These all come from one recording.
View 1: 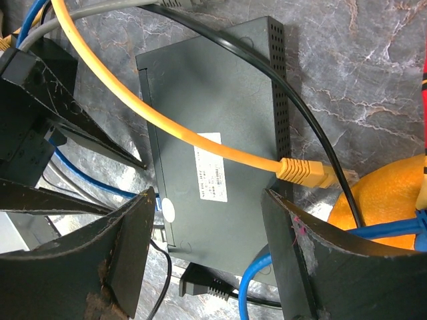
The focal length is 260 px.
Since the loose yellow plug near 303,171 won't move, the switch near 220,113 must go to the right in the image to meet it.
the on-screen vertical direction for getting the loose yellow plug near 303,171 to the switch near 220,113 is up
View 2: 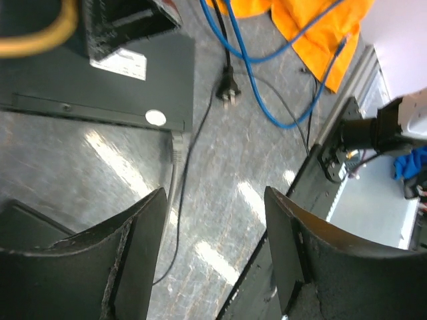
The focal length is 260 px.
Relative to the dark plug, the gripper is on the left.
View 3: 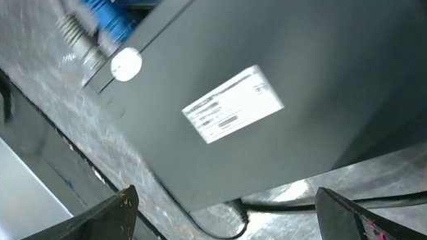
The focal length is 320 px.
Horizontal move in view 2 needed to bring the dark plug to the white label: left.
